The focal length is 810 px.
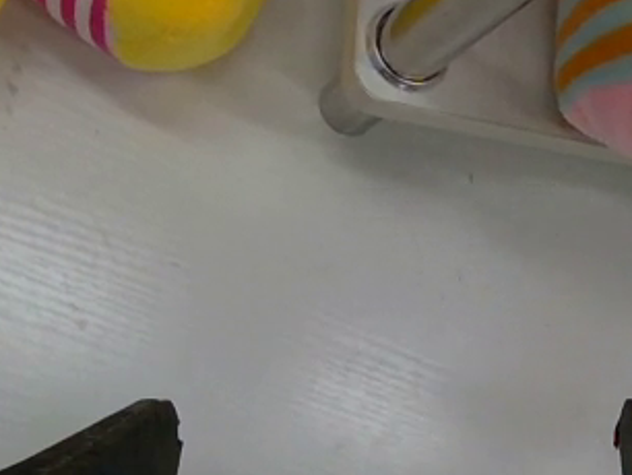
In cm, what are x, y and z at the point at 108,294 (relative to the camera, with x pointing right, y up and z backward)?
(-7.4, -2.1, -30.4)

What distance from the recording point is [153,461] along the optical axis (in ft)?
0.461

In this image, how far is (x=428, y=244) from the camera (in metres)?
0.343

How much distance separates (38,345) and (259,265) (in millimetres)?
84

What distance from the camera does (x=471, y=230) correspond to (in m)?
0.350

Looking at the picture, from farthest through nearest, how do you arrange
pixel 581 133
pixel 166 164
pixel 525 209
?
pixel 525 209 > pixel 166 164 > pixel 581 133

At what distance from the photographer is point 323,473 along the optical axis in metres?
0.315

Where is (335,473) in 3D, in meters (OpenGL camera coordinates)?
(0.008, -0.094, -0.316)

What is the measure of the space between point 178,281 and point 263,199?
0.046m

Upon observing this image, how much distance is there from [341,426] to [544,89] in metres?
0.151

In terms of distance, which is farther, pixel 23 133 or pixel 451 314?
pixel 451 314

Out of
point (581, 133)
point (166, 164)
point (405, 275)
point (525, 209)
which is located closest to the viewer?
point (581, 133)

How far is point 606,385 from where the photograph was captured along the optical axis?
1.176 ft

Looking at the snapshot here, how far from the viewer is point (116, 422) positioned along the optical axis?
13.3cm

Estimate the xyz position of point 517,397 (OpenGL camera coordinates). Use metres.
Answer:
(0.089, -0.070, -0.344)

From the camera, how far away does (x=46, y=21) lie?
314mm

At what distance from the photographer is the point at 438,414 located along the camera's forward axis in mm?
332

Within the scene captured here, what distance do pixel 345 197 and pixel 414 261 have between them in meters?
0.039

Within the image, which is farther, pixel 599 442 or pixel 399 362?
pixel 599 442

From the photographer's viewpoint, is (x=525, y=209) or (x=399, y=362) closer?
(x=399, y=362)

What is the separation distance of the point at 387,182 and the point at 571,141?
81 mm

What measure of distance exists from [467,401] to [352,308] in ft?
0.213

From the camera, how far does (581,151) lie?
302 millimetres
